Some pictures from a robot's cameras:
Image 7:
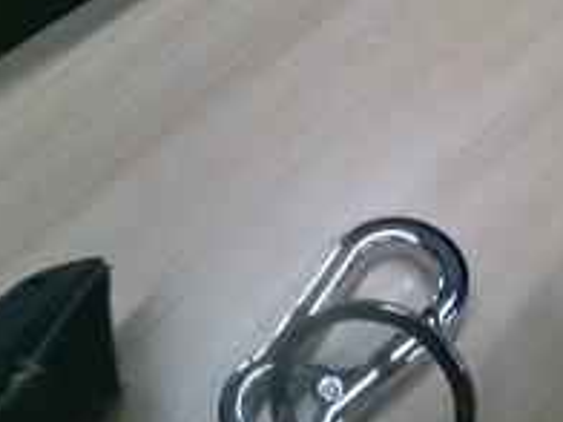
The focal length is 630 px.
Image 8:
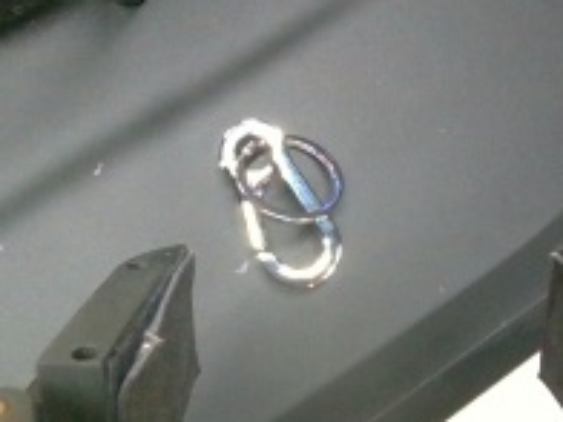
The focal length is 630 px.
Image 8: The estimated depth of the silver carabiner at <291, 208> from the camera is 179 mm.
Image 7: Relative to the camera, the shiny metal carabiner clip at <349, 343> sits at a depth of 104 mm.
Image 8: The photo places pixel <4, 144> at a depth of 172 mm.
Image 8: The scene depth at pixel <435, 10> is 193 mm.
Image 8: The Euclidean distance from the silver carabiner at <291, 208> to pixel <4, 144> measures 80 mm.
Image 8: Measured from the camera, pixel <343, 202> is 181 mm away.
